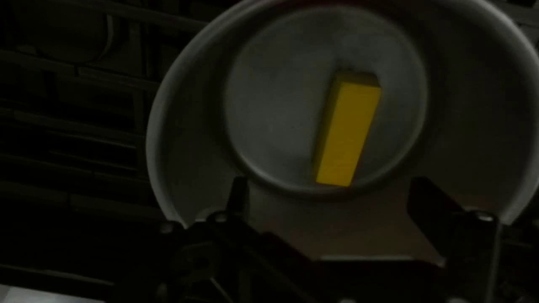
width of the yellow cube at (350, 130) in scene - 4 cm
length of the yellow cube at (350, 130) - 8 cm
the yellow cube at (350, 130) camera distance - 21 cm
